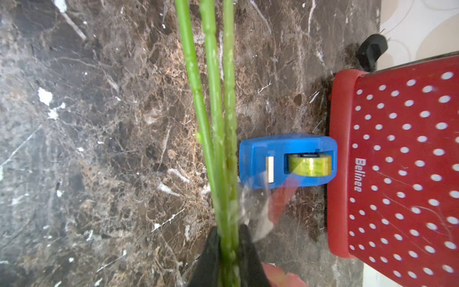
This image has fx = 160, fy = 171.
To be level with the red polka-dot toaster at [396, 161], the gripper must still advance 9 cm.
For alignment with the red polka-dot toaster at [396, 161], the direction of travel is right.
